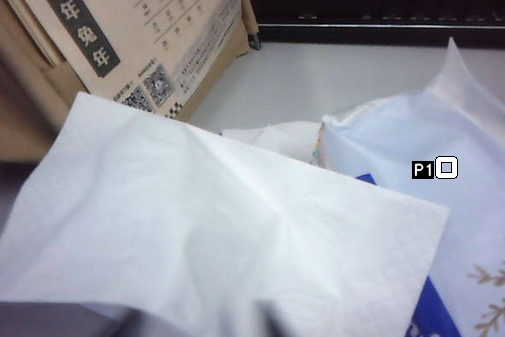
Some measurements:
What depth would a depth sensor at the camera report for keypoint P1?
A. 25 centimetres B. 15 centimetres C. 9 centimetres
B

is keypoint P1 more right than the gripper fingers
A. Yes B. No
A

